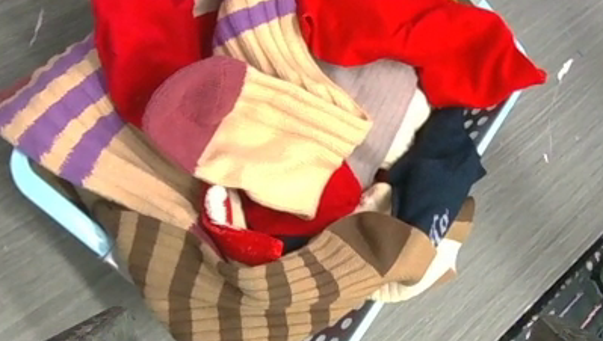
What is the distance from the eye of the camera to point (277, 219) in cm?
35.9

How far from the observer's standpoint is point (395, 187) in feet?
1.304

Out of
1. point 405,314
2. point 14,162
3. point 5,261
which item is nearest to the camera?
point 14,162

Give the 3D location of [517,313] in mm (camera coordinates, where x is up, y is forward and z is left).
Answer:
(-123, 545, -187)

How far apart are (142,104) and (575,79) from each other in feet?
1.437

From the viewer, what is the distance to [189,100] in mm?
318

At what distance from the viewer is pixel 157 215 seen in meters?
0.326

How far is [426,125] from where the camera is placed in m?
0.442

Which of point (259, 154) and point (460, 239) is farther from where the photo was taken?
point (460, 239)

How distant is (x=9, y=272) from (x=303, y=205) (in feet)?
0.578

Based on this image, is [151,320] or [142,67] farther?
[151,320]

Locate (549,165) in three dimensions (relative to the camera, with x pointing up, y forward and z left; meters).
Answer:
(0.005, 0.584, -0.226)

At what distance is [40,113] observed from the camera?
0.319 m

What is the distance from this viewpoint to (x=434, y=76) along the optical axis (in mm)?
430

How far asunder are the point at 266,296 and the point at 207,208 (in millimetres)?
52

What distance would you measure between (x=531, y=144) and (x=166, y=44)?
359 mm

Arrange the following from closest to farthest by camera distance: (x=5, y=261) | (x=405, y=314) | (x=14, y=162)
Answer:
(x=14, y=162) → (x=5, y=261) → (x=405, y=314)

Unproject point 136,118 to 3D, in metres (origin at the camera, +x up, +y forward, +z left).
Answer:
(0.026, 0.342, 0.083)

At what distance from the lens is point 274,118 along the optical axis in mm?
355

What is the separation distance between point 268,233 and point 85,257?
0.126 m

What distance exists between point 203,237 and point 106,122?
7.6cm

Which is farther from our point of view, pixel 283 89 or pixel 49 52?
pixel 49 52

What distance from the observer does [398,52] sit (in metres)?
0.397
